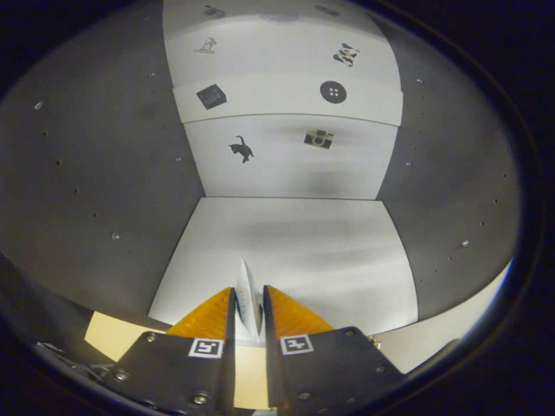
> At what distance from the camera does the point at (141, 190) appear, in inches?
About 6.5 inches.
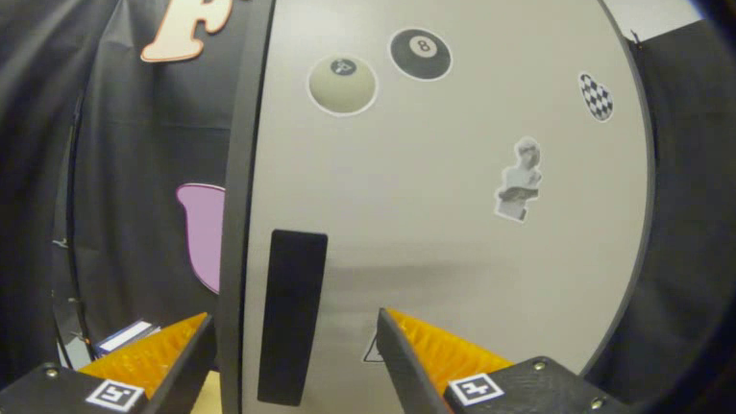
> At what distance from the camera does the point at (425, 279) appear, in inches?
About 8.1 inches.
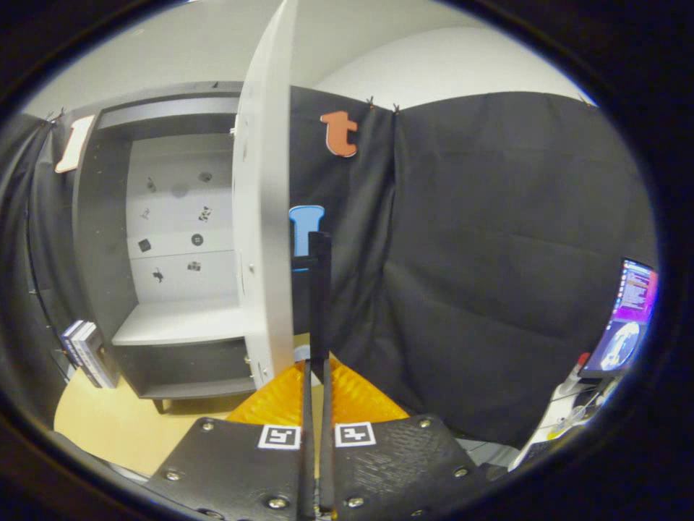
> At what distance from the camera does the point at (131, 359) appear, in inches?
About 13.3 inches.
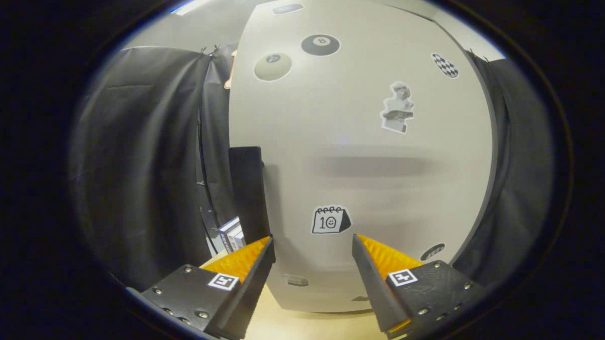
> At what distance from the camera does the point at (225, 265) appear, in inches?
About 3.2 inches.
